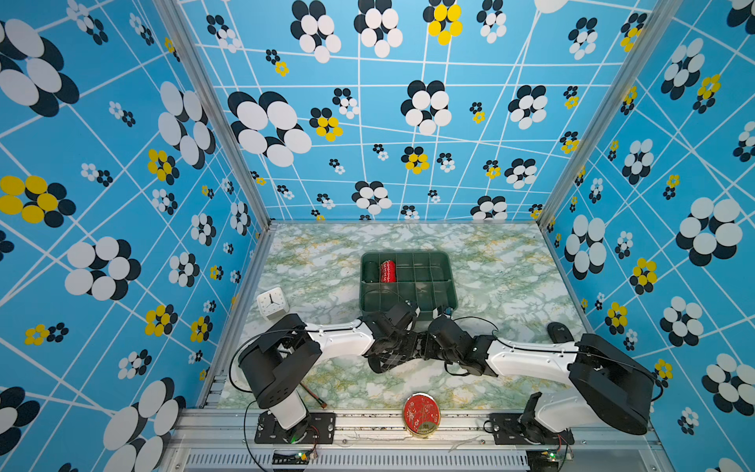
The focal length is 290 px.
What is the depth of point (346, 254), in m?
1.120
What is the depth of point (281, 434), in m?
0.691
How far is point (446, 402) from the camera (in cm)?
79.4
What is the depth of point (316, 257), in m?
1.116
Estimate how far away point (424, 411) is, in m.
0.747
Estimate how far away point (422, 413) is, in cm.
74.8
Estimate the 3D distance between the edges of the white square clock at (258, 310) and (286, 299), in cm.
9.7
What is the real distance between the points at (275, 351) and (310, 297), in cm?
51.1
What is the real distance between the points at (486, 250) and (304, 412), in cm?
83.5
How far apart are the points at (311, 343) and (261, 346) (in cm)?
8.3
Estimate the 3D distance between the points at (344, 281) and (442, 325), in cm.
46.1
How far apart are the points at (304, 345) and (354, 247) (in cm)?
69.5
